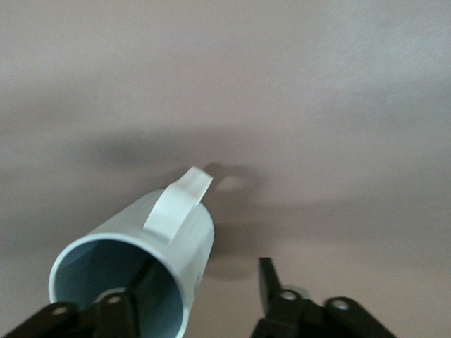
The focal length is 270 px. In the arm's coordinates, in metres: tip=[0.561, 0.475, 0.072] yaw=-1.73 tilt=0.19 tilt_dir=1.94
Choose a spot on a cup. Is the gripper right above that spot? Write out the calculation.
Cup: at (166, 227)
Where the gripper would land: (228, 220)
Gap right in the image ~ -0.020 m
Gap up in the image ~ 0.031 m (measured in the arm's xy plane; from this camera angle, the point appears below the landing spot)
Image right, in the arm's axes = (cos(yaw), sin(yaw)) = (cos(-1.73), sin(-1.73)) = (-0.159, -0.987)
Image up, in the arm's axes = (-sin(yaw), cos(yaw)) = (0.987, -0.159)
Move = gap right * image right + gap up * image up = -0.020 * (-0.159, -0.987) + 0.031 * (0.987, -0.159) = (0.034, 0.015) m
Target = tip + move = (0.561, 0.475) + (0.034, 0.015) = (0.595, 0.490) m
Distance to move = sqrt(0.034**2 + 0.015**2) = 0.037 m
Lined up (within 0.02 m)? 0.037 >= 0.02, so no
